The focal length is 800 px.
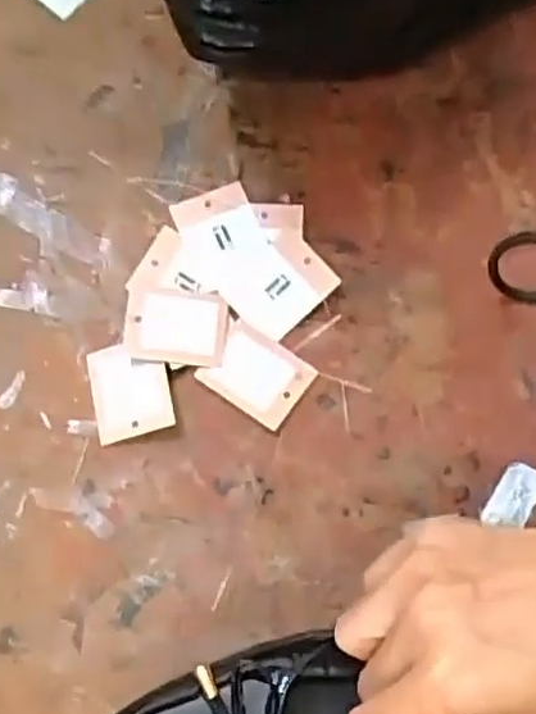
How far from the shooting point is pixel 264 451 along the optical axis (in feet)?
1.297

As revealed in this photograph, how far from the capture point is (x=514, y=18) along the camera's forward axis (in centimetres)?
48.9

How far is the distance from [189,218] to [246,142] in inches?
2.41

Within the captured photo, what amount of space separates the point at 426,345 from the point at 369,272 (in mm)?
49

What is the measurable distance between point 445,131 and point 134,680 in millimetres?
331

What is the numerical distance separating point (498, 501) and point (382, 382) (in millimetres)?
83

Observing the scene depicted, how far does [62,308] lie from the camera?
1.422 feet

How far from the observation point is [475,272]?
431 mm

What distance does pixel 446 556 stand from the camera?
26.5 centimetres

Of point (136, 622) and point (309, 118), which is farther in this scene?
point (309, 118)

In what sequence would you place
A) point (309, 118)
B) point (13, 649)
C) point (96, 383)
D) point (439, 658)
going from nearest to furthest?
1. point (439, 658)
2. point (13, 649)
3. point (96, 383)
4. point (309, 118)

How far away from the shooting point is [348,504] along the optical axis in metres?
0.386

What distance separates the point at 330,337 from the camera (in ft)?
1.367

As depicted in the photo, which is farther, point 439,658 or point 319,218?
point 319,218

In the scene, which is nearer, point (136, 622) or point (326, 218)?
point (136, 622)

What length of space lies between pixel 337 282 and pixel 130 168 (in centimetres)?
13.2

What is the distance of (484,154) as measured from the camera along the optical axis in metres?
0.457

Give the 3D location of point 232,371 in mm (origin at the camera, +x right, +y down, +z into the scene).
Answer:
(-17, 9, 407)

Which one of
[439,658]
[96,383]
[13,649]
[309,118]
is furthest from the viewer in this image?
[309,118]

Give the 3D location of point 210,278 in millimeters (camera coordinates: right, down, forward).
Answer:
(-29, -37, 427)

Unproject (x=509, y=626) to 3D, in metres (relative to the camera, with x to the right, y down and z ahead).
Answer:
(0.078, 0.086, 0.245)

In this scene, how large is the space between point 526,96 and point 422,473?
0.728 ft

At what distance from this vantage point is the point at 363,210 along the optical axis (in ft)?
1.478
